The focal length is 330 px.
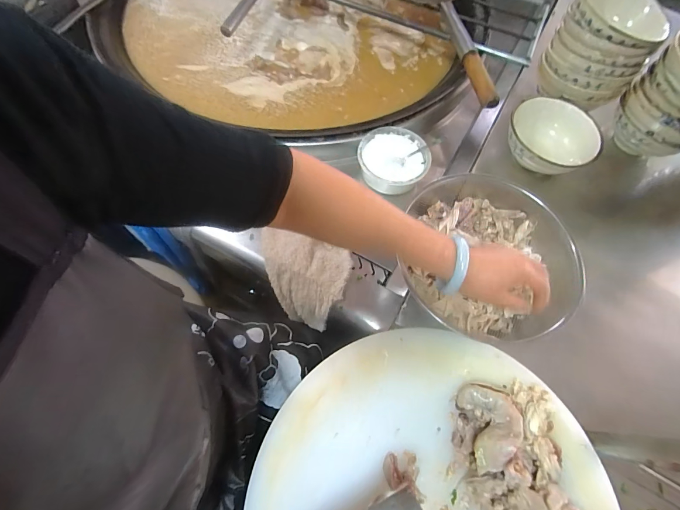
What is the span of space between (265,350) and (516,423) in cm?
33.8

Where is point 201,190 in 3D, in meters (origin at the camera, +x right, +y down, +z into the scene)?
(-0.114, -0.053, 0.275)

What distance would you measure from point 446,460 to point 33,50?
524 mm

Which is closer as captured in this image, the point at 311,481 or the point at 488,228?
the point at 311,481

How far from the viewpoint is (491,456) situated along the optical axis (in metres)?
0.387

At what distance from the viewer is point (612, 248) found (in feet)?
1.982

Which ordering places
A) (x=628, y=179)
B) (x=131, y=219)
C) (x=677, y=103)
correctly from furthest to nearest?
1. (x=628, y=179)
2. (x=677, y=103)
3. (x=131, y=219)

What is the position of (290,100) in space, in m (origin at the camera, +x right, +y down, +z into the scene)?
(-0.109, -0.342, 0.738)

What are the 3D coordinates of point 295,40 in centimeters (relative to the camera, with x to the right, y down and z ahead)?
(-10.4, -49.9, 77.8)

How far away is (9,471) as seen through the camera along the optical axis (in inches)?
5.46

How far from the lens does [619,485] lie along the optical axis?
0.438 m

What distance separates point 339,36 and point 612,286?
0.766 metres

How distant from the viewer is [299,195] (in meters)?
0.336

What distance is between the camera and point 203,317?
1.557 ft

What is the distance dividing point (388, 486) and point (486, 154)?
2.036 feet

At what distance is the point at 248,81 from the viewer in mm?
737

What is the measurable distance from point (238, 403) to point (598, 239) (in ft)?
2.240

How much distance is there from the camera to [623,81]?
1.705ft

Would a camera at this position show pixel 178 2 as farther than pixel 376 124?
Yes

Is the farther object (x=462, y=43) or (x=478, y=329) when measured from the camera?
(x=462, y=43)

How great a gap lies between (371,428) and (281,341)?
18.7 centimetres

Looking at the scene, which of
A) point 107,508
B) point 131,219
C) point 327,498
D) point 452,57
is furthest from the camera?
point 452,57

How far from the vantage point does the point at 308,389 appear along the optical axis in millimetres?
462
